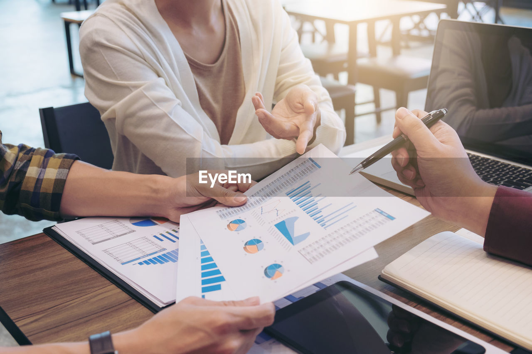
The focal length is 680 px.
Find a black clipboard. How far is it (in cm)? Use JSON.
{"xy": [103, 271], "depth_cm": 106.3}
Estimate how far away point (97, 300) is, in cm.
100.8
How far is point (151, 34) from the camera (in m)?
1.43
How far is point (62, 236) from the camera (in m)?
1.16
